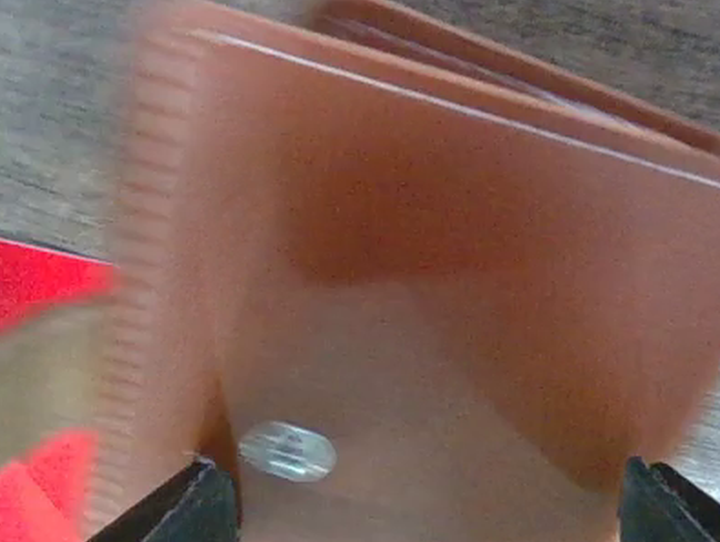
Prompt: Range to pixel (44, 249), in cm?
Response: 12.8 cm

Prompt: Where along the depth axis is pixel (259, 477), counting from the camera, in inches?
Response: 3.7 in

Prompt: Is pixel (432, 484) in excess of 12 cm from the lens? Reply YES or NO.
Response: NO

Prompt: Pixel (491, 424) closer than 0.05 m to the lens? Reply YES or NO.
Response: NO

